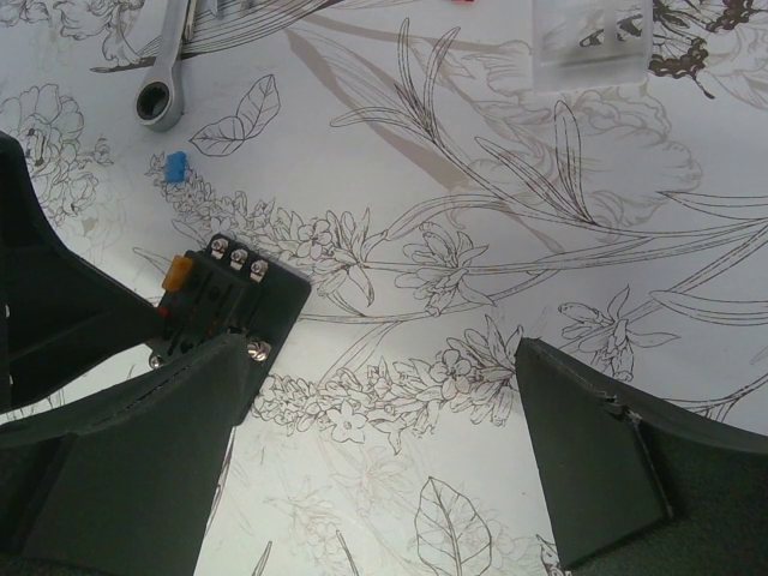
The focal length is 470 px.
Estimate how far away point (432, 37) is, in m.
0.252
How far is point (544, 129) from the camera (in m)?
0.224
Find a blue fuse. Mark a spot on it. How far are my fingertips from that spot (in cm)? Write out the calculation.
Where the fingertips would meet: pixel (369, 347), depth ≈ 14.9 cm
Blue fuse: pixel (177, 161), depth ≈ 29.0 cm
Forward = object depth - fingertip depth = 29.0 - 14.9 = 14.1 cm
Right of the fingertips ≈ -12.5 cm
Down from the fingertips ≈ -9.8 cm
Total distance = √(forward² + right² + down²) = √(14.1² + (-12.5)² + (-9.8)²) = 21.2 cm
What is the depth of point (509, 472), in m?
0.202
